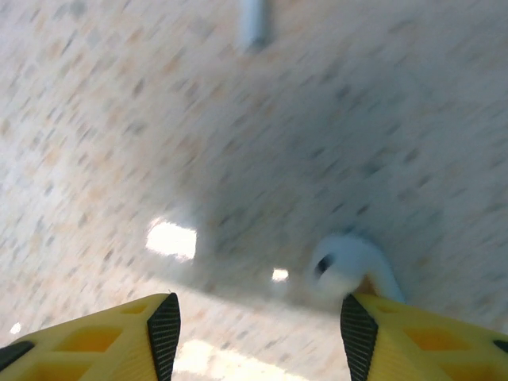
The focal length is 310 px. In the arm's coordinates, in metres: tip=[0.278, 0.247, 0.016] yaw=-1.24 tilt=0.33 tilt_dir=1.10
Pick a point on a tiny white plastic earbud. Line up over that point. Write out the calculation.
Tiny white plastic earbud: pixel (347, 267)
Going straight down, the gripper lands at: (265, 295)
Offset right in the image ~ 0.025 m
Offset up in the image ~ 0.014 m
Image right, in the arm's axes = (cos(yaw), sin(yaw)) = (cos(-1.24), sin(-1.24)) = (0.325, -0.946)
Image up, in the arm's axes = (-sin(yaw), cos(yaw)) = (0.946, 0.325)
Move = offset right * image right + offset up * image up = 0.025 * (0.325, -0.946) + 0.014 * (0.946, 0.325) = (0.021, -0.019) m
Target = tip + move = (0.278, 0.247) + (0.021, -0.019) = (0.299, 0.228) m
Length of the move = sqrt(0.021**2 + (-0.019)**2) = 0.028 m
Lined up to begin with (within 0.02 m)? 0.028 >= 0.02, so no
